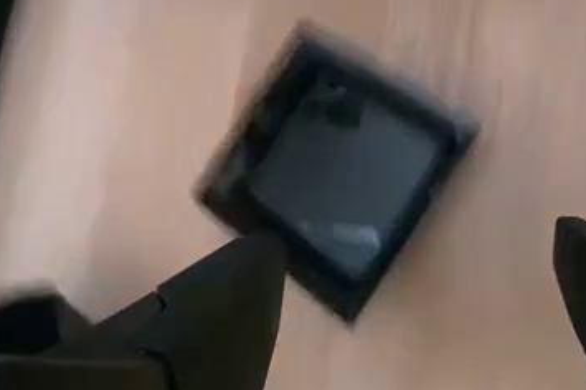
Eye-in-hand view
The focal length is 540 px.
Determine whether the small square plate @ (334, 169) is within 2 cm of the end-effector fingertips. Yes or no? no
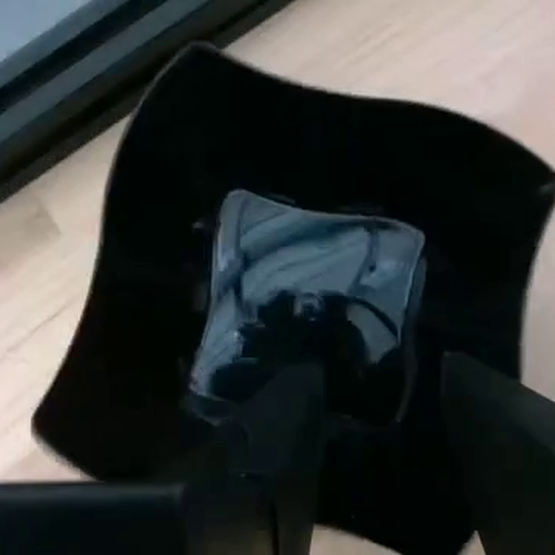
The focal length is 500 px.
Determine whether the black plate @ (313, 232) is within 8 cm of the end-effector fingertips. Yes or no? yes
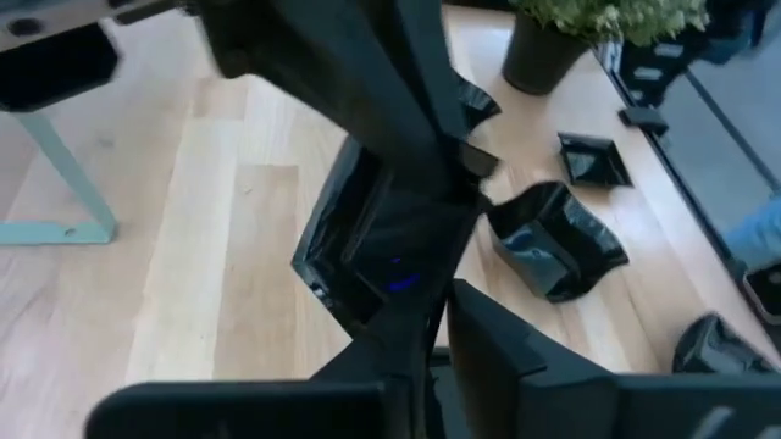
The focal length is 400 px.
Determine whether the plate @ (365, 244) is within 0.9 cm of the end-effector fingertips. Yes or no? no
